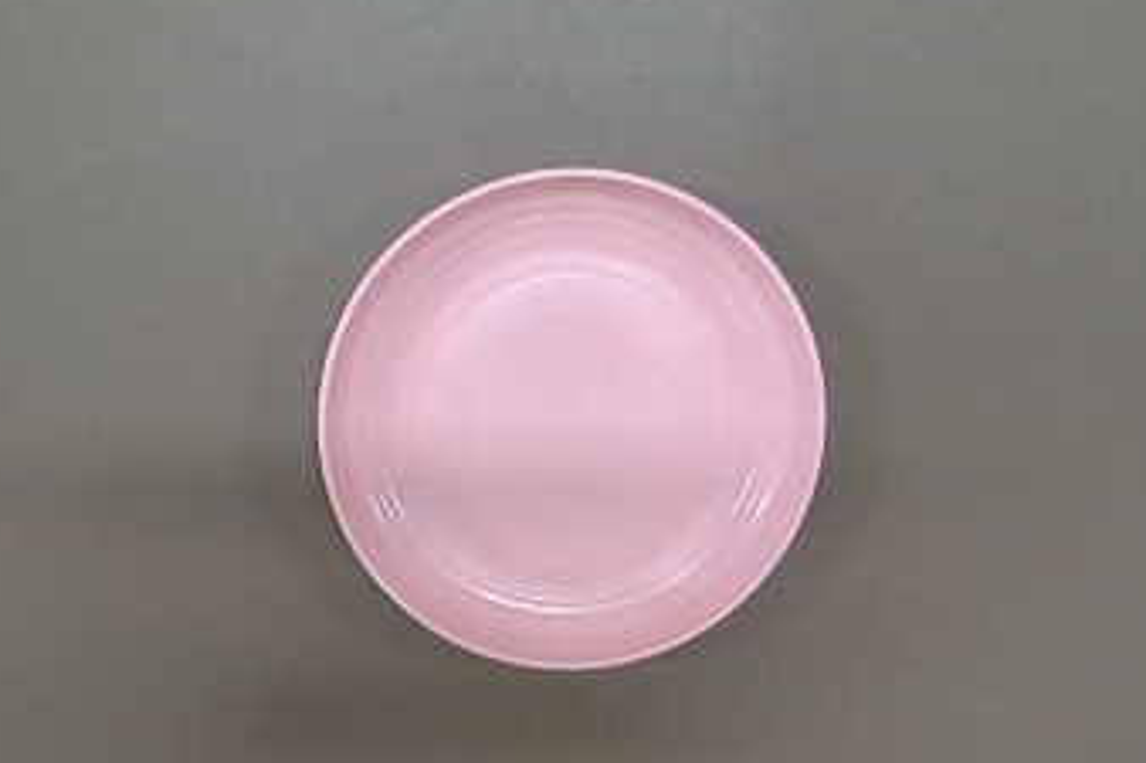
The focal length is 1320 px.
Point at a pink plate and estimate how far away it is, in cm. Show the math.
Position in the image: (574, 405)
Opposite edges: (320, 418), (822, 418)
Size in pixels = 822 - 320 = 502 px
True size ≈ 19.8 cm
Depth = focal length × true size / size in pixels = 1320 × 19.8 / 502 = 52.1 cm
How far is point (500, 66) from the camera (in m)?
0.50
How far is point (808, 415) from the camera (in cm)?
51.9
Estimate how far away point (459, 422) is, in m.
0.54
